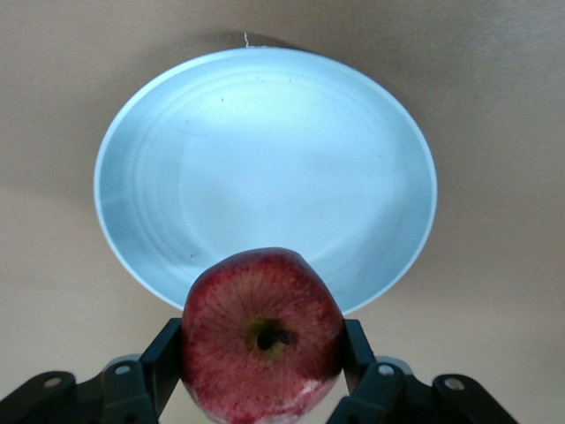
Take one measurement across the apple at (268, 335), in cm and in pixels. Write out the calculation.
Real span ≈ 6.2 cm
Edge pixels: (182, 335), (342, 335)
Apparent span = 342 - 182 = 160 px
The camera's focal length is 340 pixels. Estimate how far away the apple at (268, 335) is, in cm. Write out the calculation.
Depth = focal length * real span / apparent span = 340 * 6.2 / 160 = 13.2 cm
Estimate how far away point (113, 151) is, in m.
0.180
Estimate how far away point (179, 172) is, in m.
0.207
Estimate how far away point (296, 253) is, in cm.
14.5
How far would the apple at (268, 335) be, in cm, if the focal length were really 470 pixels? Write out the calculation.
Depth = focal length * real span / apparent span = 470 * 6.2 / 160 = 18.2 cm
